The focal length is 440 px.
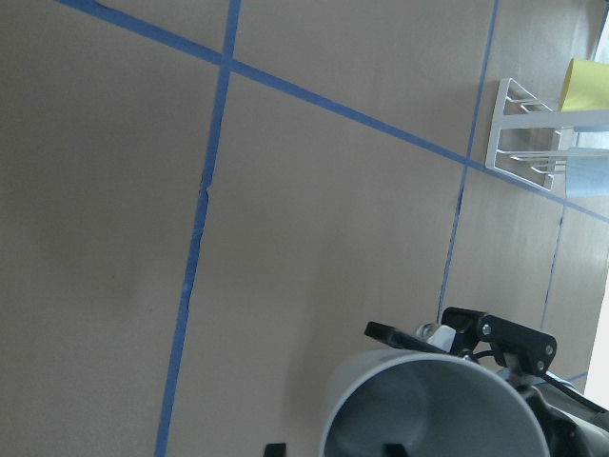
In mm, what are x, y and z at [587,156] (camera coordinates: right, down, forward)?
(392, -103, 612)

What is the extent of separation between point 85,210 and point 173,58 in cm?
12.8

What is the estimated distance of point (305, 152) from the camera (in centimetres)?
42.4

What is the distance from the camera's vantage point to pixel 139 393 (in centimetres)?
34.7

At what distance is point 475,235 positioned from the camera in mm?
662

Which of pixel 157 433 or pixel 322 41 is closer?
pixel 157 433

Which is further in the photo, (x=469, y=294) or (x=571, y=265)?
(x=571, y=265)

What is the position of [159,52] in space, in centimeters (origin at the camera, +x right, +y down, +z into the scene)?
(-10.6, -12.9, 32.1)

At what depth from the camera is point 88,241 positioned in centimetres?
30.7

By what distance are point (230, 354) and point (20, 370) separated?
164 mm

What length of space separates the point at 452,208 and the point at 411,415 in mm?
419

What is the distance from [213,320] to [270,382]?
100 mm

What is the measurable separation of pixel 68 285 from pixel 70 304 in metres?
0.014

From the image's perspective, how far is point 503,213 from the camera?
0.715 metres

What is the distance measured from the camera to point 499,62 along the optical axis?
2.096ft

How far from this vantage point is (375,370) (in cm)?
19.3

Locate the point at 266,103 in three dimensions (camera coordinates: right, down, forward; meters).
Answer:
(-0.033, -0.112, 0.388)

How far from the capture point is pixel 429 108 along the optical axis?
0.544 meters

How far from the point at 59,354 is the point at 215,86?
9.01 inches

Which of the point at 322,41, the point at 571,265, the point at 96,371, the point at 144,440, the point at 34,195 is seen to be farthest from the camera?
the point at 571,265

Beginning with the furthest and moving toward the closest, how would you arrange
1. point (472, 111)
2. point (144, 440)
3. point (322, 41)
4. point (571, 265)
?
point (571, 265)
point (472, 111)
point (322, 41)
point (144, 440)

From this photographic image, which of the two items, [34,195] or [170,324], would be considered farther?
[170,324]

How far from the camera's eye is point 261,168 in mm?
393
